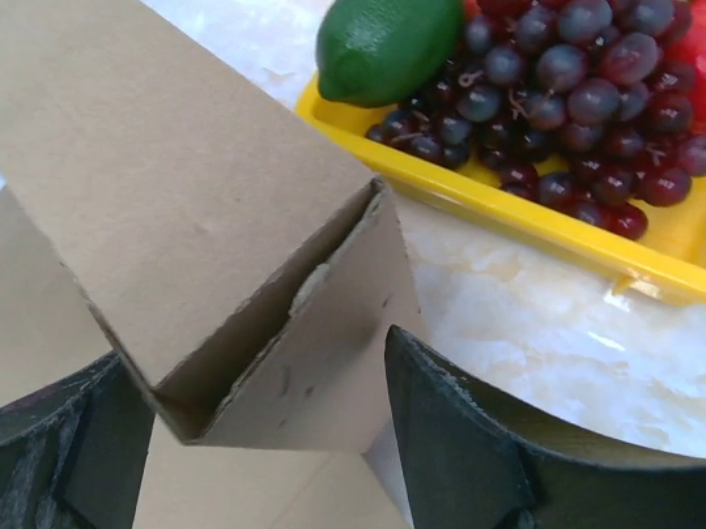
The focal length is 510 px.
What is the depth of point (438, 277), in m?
0.31
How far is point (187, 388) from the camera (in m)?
0.10
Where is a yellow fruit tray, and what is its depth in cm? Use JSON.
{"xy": [663, 265], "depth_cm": 22.5}
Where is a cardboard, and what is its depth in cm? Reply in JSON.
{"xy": [230, 246], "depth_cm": 10.5}
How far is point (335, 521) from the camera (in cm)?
28.0
